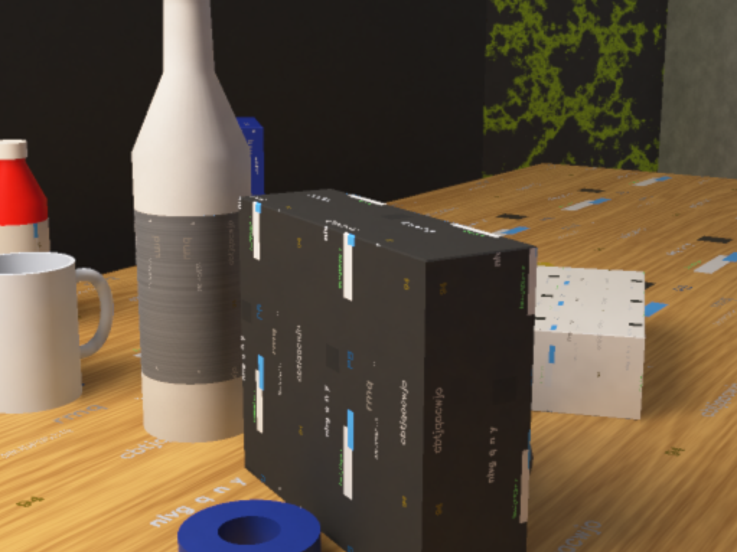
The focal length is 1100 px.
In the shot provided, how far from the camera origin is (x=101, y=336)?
838mm

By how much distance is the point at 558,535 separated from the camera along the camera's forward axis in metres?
0.594

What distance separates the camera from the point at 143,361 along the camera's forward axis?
72.7cm

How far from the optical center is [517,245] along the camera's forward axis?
0.506 metres

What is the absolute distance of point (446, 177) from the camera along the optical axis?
2049 mm

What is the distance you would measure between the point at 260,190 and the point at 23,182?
7.98 inches

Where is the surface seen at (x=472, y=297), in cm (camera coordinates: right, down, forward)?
(4.6, 1.0, 49.2)

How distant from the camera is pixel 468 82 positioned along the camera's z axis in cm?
207.0

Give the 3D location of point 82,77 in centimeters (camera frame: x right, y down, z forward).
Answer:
(-33.7, -23.5, 129.5)

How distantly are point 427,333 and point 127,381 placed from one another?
0.416 metres

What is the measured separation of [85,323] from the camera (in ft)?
3.260

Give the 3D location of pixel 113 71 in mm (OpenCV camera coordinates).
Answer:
(-310, -249, 1333)

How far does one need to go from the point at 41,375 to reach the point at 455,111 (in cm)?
138.4

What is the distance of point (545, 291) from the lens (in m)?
0.868

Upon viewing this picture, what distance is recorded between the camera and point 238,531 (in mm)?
572

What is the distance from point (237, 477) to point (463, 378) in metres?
0.220
